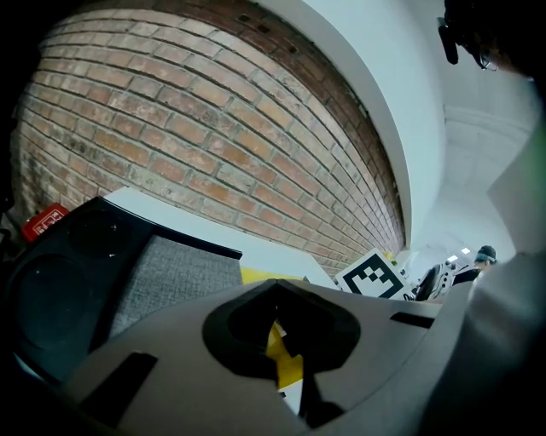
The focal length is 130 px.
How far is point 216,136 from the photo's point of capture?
0.297 meters

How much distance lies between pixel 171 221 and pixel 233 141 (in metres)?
0.272

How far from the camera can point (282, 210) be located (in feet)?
1.568

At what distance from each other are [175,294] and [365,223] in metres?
0.967

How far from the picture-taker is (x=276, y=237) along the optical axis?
52.5 cm

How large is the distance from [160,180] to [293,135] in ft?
1.364

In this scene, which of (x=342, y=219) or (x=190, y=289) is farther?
(x=342, y=219)

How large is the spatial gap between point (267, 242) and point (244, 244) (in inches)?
4.89

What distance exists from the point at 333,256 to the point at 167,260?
0.862 m

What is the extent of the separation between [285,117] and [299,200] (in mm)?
292

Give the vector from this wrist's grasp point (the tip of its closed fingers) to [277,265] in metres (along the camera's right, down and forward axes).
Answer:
(0.004, 0.102, 0.291)

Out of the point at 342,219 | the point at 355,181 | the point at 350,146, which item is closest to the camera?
the point at 350,146

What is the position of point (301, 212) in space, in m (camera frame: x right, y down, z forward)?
(0.112, -0.020, 0.514)

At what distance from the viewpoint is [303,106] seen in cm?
32.9

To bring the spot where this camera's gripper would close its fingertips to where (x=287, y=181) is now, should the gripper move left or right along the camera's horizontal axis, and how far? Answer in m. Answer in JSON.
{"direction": "right", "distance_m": 0.037}

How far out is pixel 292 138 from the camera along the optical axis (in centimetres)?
36.9

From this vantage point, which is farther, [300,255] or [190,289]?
[300,255]

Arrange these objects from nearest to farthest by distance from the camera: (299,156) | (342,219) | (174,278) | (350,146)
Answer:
(174,278), (299,156), (350,146), (342,219)

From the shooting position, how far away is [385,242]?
3.682 ft

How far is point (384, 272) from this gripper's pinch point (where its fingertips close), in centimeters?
11.6

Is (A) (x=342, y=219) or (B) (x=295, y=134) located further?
(A) (x=342, y=219)

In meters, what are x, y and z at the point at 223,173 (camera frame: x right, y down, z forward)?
(-0.144, -0.128, 0.348)

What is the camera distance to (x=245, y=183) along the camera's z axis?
0.385 meters

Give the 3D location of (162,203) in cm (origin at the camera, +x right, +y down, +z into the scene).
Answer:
(-32.5, -4.2, 30.6)

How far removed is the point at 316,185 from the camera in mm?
482

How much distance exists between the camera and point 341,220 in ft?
2.091

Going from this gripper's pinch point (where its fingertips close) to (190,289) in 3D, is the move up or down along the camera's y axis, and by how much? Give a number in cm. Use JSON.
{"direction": "down", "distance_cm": 2.9}
